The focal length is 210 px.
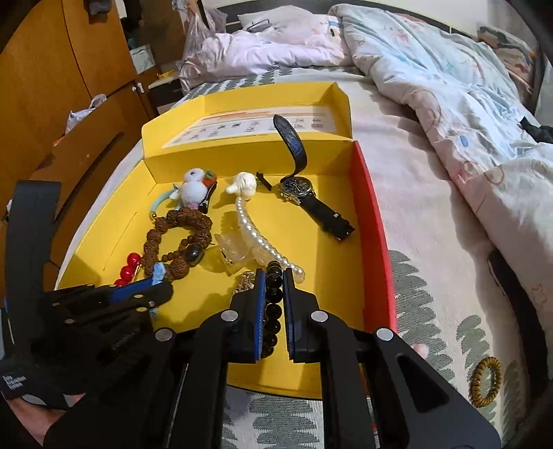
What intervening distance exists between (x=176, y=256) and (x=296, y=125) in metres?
0.235

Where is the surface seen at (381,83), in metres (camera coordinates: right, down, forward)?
(0.290, -0.370, 0.430)

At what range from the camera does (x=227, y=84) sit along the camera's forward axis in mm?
632

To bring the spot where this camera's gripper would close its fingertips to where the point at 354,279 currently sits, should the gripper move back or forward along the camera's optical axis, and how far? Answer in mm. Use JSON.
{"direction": "forward", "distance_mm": 43}

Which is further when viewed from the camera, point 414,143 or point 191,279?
point 414,143

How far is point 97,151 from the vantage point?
0.747 m

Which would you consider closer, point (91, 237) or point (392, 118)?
point (91, 237)

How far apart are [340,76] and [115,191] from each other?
0.658m

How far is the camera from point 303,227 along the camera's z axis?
21.8 cm

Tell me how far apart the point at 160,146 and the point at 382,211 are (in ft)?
1.172

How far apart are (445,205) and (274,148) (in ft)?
0.780

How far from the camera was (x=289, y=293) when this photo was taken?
0.299 feet

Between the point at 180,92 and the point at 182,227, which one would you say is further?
the point at 180,92

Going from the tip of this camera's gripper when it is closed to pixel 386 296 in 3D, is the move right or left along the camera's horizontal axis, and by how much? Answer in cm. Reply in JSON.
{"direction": "right", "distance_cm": 6.7}

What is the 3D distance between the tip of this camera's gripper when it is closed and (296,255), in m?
0.071

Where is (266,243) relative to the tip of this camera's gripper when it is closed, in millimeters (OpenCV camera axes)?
(-7, -19, 46)

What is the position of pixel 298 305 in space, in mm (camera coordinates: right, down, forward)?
(10, 34, 83)

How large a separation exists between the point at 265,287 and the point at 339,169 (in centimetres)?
21.0

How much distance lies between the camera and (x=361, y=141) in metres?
0.307

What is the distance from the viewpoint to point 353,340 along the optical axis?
6.0cm

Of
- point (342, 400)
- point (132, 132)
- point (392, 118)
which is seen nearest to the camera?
point (342, 400)

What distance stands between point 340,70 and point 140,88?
136.5 centimetres

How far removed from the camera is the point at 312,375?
0.412ft

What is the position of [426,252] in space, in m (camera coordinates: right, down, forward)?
(0.162, 0.033, 0.182)

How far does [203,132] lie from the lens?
328mm

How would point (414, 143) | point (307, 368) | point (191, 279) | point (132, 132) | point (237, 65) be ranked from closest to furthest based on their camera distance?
point (307, 368) → point (191, 279) → point (414, 143) → point (237, 65) → point (132, 132)

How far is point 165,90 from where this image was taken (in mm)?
1152
